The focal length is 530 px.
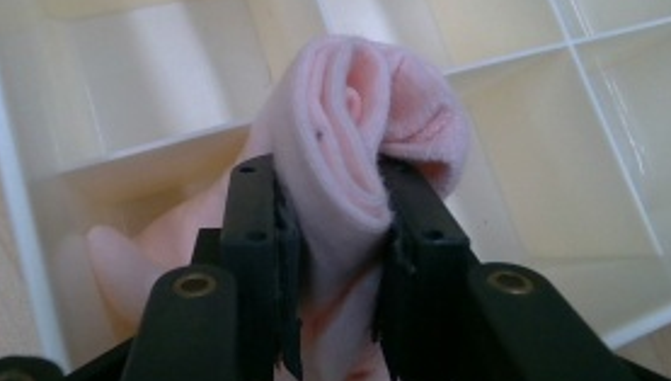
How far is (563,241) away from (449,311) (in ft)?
0.344

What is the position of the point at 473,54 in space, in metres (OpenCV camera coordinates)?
(0.044, -0.044, 0.175)

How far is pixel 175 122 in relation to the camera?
0.505 feet

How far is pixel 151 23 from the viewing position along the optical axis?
0.511 ft

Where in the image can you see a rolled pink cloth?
(364,120)

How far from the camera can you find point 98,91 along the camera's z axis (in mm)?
147

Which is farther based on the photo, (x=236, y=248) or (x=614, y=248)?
(x=614, y=248)

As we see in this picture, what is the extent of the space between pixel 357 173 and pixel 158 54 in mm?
100

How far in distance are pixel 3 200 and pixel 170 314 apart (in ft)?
0.344

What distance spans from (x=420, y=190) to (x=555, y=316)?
1.12 inches

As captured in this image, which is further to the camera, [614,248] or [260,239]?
[614,248]

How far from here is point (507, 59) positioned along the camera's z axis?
137 mm

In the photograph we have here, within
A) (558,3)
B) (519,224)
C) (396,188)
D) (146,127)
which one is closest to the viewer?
(396,188)

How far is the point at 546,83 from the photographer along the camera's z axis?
0.152 meters

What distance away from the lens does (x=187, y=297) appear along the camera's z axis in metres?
0.063

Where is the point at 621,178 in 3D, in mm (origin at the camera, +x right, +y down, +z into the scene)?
(73, -3, 143)

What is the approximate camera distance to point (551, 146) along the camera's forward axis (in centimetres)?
15.9

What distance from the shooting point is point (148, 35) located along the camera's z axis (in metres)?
0.155
